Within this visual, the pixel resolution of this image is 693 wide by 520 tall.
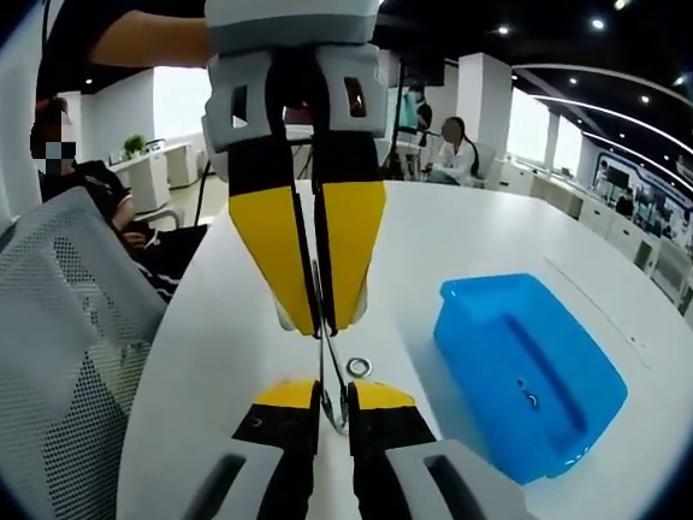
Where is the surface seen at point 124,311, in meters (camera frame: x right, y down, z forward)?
(-0.209, 0.047, 0.169)

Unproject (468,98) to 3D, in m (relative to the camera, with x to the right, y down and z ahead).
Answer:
(2.046, -2.686, 3.247)

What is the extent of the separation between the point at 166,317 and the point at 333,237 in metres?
0.220

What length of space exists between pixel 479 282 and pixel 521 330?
0.085 meters

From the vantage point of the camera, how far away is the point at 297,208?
0.248ft

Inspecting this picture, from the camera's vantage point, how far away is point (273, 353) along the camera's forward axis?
18.5cm

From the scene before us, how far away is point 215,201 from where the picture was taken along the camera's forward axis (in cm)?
270.5

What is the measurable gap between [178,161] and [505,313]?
4.244 m

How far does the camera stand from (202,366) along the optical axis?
0.162 metres

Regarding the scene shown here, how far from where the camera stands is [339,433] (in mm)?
132

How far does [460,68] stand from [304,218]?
15.629ft

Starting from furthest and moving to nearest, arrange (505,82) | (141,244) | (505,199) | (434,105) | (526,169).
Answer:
(434,105) → (505,82) → (526,169) → (505,199) → (141,244)

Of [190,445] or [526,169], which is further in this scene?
[526,169]

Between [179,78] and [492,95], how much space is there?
5222mm

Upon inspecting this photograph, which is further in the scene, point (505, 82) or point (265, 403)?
point (505, 82)

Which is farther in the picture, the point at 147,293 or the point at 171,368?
the point at 147,293

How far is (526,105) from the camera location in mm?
3472

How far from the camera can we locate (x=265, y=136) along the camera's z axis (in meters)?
0.077

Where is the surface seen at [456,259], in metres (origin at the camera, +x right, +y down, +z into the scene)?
(0.154, -0.002, 0.333)

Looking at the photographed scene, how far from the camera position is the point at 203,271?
271mm

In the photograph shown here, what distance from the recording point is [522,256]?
0.360m

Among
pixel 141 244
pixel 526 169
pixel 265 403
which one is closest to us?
pixel 265 403

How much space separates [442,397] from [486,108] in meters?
4.449
